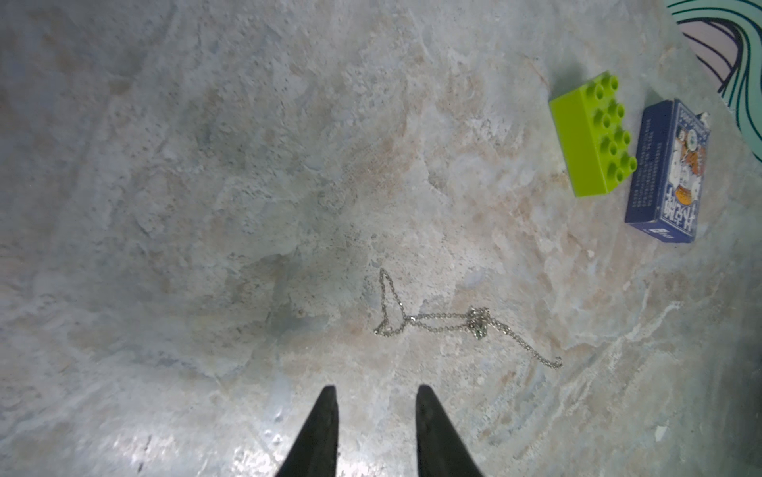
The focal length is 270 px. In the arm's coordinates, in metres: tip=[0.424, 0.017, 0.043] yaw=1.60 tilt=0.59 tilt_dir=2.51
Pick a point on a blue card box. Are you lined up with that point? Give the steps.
Blue card box: pixel (668, 173)
Going straight down, the gripper lands at: (348, 355)
Error right in the picture ≈ 0.238 m
Error up in the picture ≈ 0.096 m
Picture right, in the arm's axes = (cos(yaw), sin(yaw)) = (cos(1.60), sin(1.60)) = (-0.029, 1.000)
Picture up, in the arm's axes = (-sin(yaw), cos(yaw)) = (-1.000, -0.029)
Move = error right × picture right + error up × picture up = 0.238 × (-0.029, 1.000) + 0.096 × (-1.000, -0.029) = (-0.103, 0.235) m
Target = tip + move = (0.424, 0.017) + (-0.103, 0.235) = (0.321, 0.252) m
Distance to move = √((-0.103)² + 0.235²) = 0.257 m
Lined up (within 0.02 m)? 0.257 ≥ 0.02, so no
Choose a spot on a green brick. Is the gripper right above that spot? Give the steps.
Green brick: pixel (589, 136)
Going straight down, the gripper lands at: (348, 355)
Error right in the picture ≈ 0.147 m
Error up in the picture ≈ 0.110 m
Picture right, in the arm's axes = (cos(yaw), sin(yaw)) = (cos(1.60), sin(1.60)) = (-0.029, 1.000)
Picture up, in the arm's axes = (-sin(yaw), cos(yaw)) = (-1.000, -0.029)
Move = error right × picture right + error up × picture up = 0.147 × (-0.029, 1.000) + 0.110 × (-1.000, -0.029) = (-0.114, 0.144) m
Target = tip + move = (0.424, 0.017) + (-0.114, 0.144) = (0.310, 0.161) m
Distance to move = √((-0.114)² + 0.144²) = 0.184 m
Lined up (within 0.02 m)? 0.184 ≥ 0.02, so no
